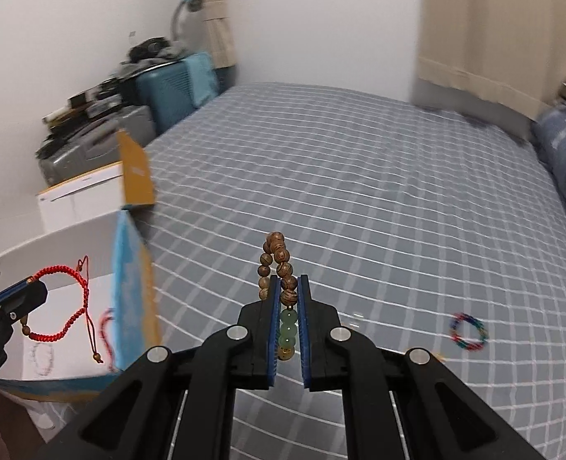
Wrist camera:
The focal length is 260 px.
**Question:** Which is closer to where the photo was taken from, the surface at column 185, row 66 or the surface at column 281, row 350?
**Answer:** surface at column 281, row 350

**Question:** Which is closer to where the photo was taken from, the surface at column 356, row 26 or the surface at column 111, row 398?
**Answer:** surface at column 111, row 398

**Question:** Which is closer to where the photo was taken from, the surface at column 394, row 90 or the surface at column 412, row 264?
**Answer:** surface at column 412, row 264

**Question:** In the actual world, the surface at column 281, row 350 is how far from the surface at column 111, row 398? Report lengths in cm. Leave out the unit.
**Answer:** 8.5

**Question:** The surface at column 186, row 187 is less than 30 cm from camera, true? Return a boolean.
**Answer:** false

